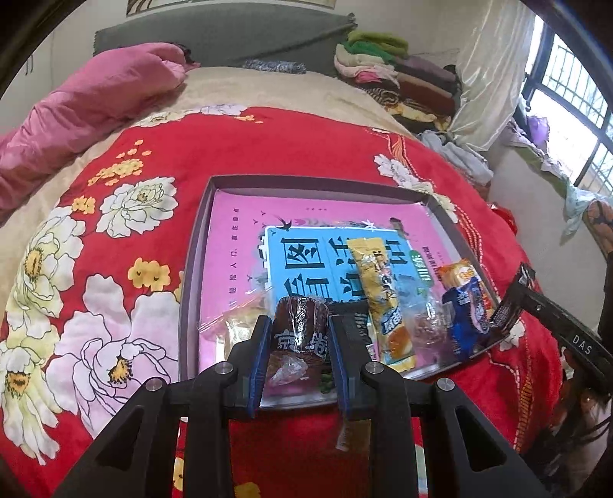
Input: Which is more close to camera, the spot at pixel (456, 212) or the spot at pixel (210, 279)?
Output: spot at pixel (210, 279)
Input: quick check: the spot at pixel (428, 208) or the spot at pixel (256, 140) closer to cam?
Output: spot at pixel (428, 208)
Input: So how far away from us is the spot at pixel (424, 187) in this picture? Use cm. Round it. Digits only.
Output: 37
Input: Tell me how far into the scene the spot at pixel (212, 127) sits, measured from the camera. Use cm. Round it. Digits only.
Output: 38
